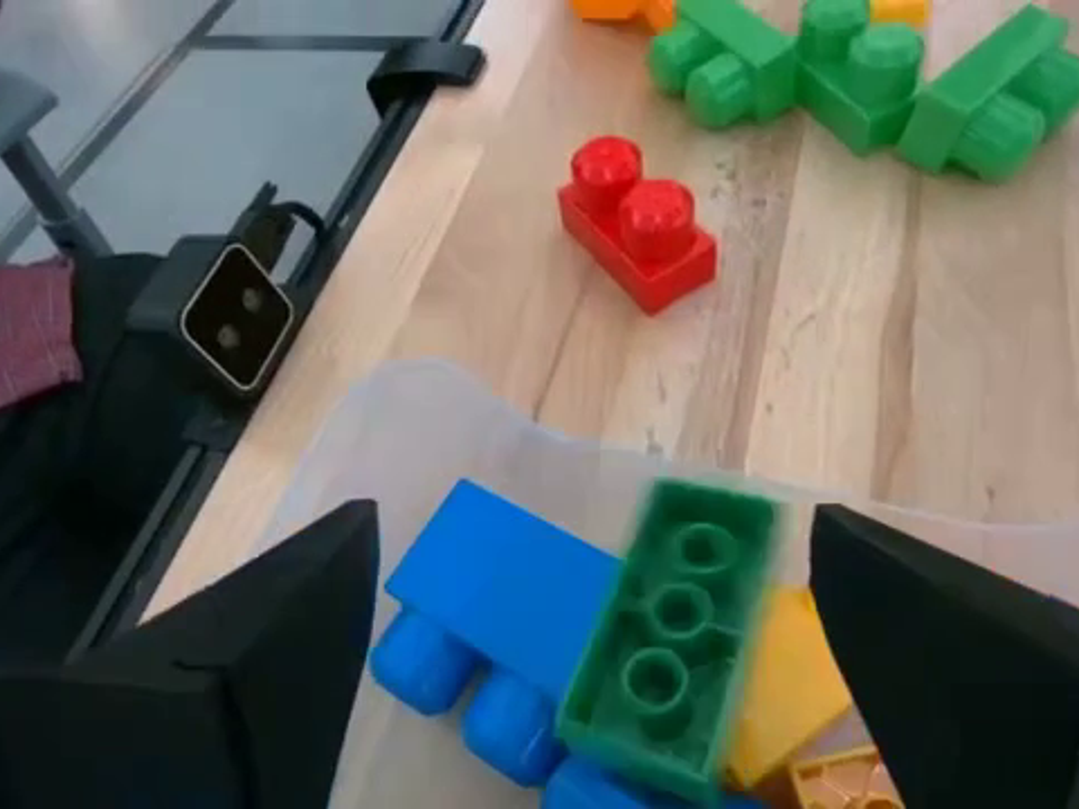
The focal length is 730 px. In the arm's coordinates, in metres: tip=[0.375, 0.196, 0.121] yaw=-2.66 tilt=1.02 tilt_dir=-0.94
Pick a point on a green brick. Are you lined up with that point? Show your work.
Green brick: at (650, 704)
Spot straight below the gripper: (640, 647)
Offset right in the image ≈ 0.000 m
Offset up in the image ≈ -0.010 m
Image right, in the arm's axes = (cos(yaw), sin(yaw)) = (cos(-2.66), sin(-2.66)) = (-0.886, -0.463)
Image up, in the arm's axes = (-sin(yaw), cos(yaw)) = (0.463, -0.886)
Move = offset right × image right + offset up × image up = 0.000 × (-0.886, -0.463) + (-0.010) × (0.463, -0.886) = (-0.005, 0.009) m
Goal = tip + move = (0.375, 0.196) + (-0.005, 0.009) = (0.370, 0.205) m
Distance to move = √((-0.005)² + 0.009²) = 0.010 m
Lined up (within 0.02 m)? 0.010 < 0.02, so yes
